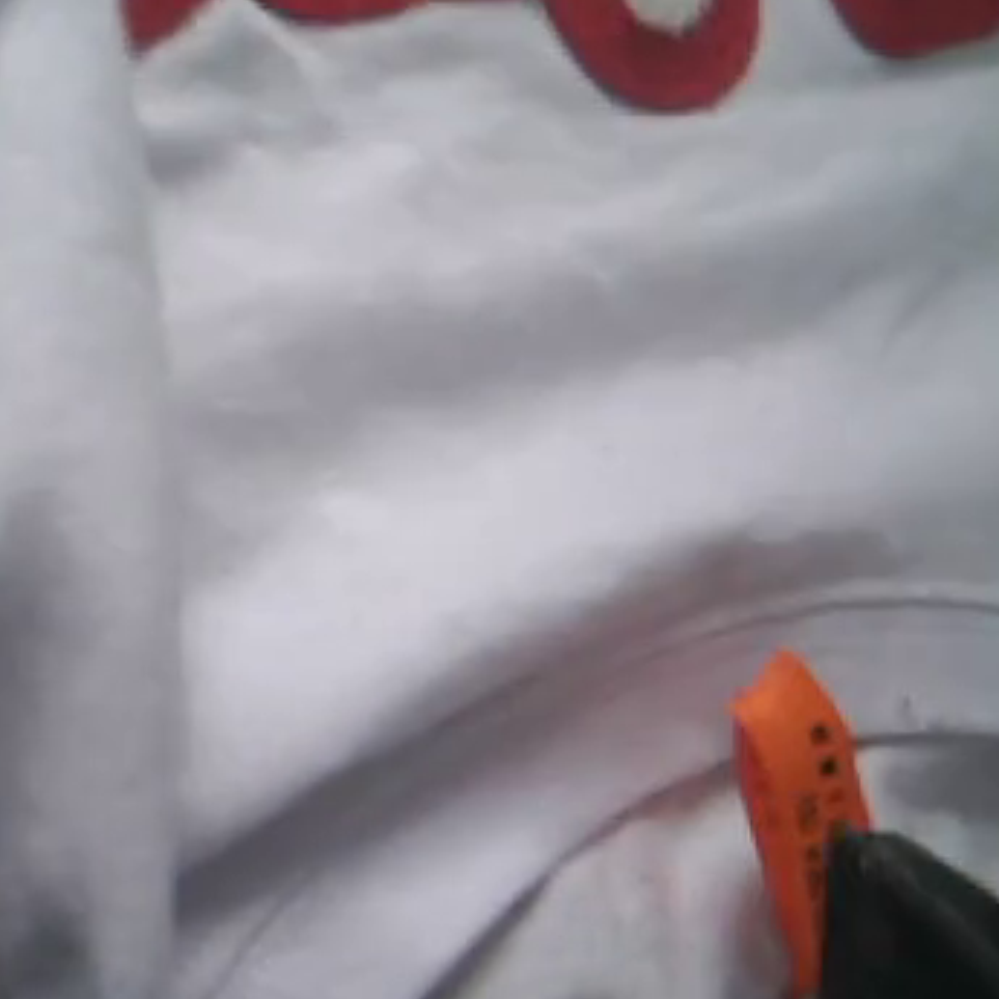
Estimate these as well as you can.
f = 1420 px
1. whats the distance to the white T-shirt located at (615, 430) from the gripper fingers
0.078 m
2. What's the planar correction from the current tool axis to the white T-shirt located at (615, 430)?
right 0.027 m; up 0.027 m
